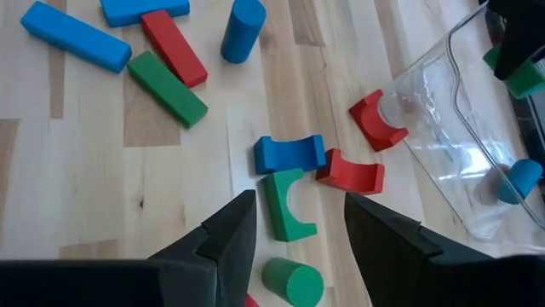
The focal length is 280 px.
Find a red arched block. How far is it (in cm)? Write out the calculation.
Pixel: (385, 136)
Opposite edges: (364, 99), (394, 145)
Apparent size = √((394 − 364)² + (145 − 99)²) = 55 px
Actual size ≈ 5.9 cm
Distance = focal length × actual size / apparent size = 280 × 5.9 / 55 = 30.0 cm
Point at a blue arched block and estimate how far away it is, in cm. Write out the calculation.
Pixel: (281, 156)
Opposite edges: (255, 155), (324, 151)
Apparent size = √((324 − 255)² + (155 − 151)²) = 69 px
Actual size ≈ 6.5 cm
Distance = focal length × actual size / apparent size = 280 × 6.5 / 69 = 26.4 cm
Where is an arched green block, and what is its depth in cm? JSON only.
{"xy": [292, 230], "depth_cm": 23.3}
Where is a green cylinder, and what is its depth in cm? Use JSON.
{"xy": [290, 277], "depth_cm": 19.2}
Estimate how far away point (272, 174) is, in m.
0.240
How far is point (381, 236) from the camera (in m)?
0.074
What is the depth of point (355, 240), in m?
0.093
